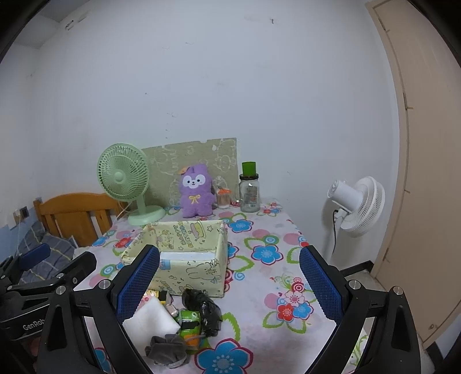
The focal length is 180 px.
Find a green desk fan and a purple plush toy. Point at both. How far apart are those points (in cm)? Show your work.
Green desk fan: pixel (124, 174), depth ≈ 51.9 cm
Purple plush toy: pixel (197, 199), depth ≈ 65.7 cm
Gap in the image plane ≈ 25.1 cm
Depth gap = 65.7 − 51.9 = 13.8 cm
Straight-line distance = √(gap in the image plane² + depth gap²) = √(25.1² + 13.8²) = 28.6 cm
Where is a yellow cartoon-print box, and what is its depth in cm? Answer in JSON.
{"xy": [192, 248], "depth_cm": 42.7}
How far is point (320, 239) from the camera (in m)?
0.897
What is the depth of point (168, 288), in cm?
29.7
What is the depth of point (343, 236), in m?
0.919
